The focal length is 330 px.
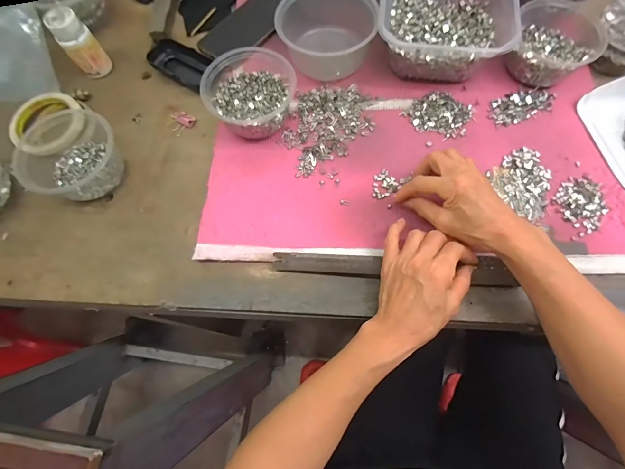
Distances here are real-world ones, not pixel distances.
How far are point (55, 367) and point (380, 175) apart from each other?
2.420 ft

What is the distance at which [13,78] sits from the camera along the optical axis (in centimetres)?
48.7

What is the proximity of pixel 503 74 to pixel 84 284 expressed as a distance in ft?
2.03

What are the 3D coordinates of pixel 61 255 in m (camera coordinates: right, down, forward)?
(-0.309, 0.026, 0.419)

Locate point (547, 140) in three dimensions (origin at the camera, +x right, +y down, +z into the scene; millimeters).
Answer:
(312, -124, 438)

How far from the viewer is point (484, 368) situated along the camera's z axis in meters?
0.51

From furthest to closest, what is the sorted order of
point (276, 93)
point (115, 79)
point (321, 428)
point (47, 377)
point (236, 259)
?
point (47, 377), point (115, 79), point (276, 93), point (236, 259), point (321, 428)

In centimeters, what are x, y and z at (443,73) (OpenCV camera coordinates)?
(17.8, -21.7, 45.1)

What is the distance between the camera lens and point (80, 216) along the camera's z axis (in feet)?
1.44

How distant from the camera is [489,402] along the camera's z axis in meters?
0.49

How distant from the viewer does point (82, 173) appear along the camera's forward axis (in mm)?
438

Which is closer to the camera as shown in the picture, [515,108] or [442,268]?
[442,268]

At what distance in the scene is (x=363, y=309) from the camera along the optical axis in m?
0.38

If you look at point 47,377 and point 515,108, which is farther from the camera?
point 47,377

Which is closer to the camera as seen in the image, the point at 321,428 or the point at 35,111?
the point at 321,428

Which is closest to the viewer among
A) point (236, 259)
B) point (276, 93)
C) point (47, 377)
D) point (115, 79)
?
point (236, 259)

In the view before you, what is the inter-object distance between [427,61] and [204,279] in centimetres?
39.8

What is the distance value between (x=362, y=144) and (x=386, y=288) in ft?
0.67

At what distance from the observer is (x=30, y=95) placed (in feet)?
1.66

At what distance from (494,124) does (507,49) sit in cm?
8.8

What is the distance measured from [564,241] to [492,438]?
0.999 ft

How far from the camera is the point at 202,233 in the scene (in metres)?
0.41

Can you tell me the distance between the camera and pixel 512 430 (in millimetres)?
471
